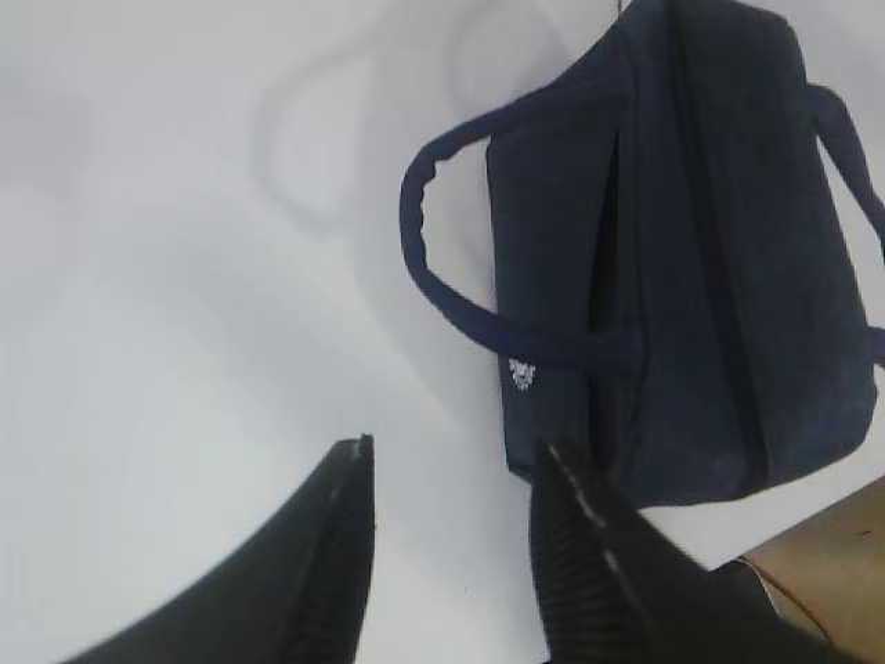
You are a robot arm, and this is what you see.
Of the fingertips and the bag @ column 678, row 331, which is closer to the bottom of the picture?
The fingertips

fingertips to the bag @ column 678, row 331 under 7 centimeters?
No

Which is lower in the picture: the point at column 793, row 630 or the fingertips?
The point at column 793, row 630

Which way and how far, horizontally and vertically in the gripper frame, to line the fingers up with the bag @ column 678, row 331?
9.1 centimeters right and 3.3 centimeters down

